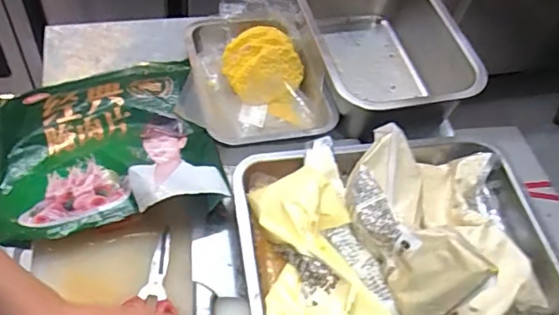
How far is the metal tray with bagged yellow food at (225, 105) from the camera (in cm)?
77.2
